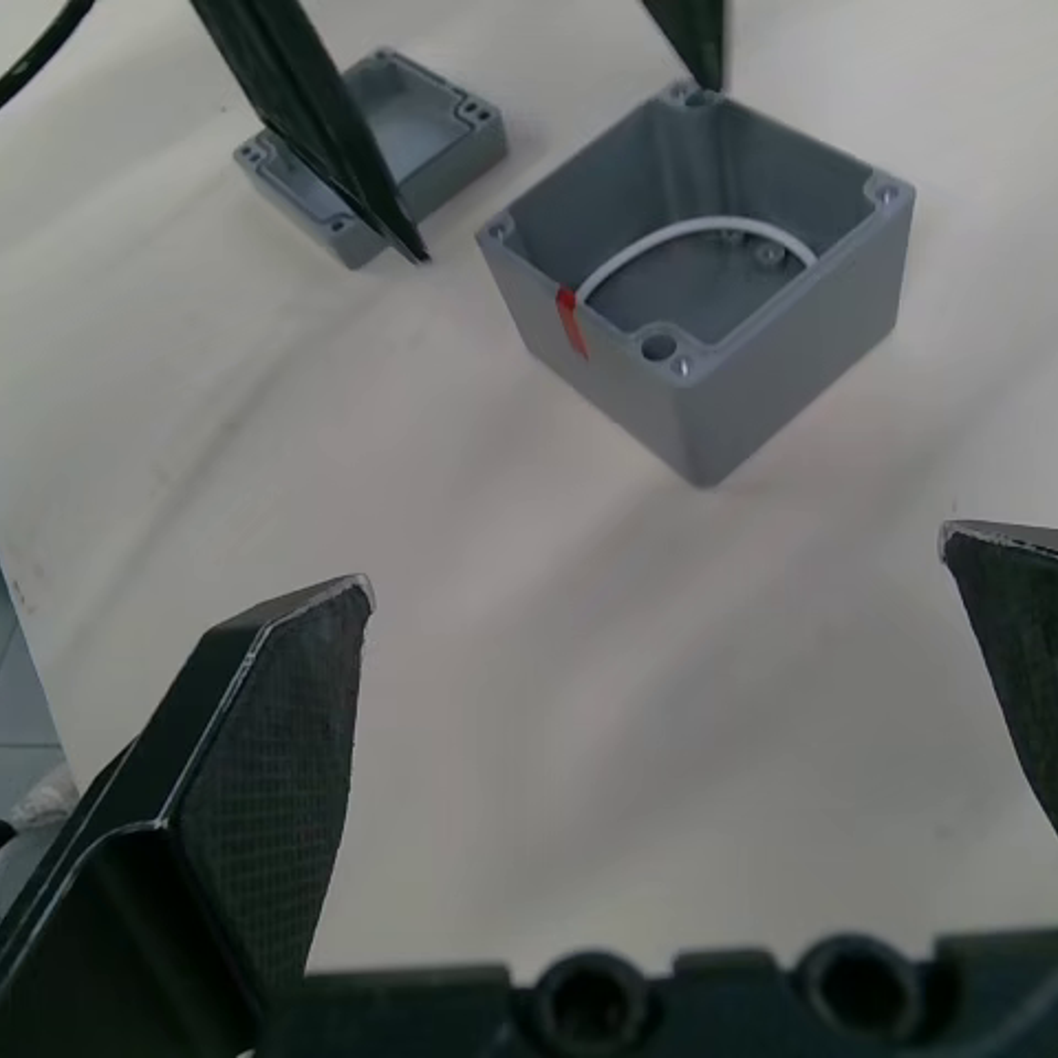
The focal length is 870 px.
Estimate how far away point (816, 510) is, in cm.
20.3
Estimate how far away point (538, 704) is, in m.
0.19
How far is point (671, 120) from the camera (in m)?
0.22
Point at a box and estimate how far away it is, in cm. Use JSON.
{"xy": [706, 298], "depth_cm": 23.1}
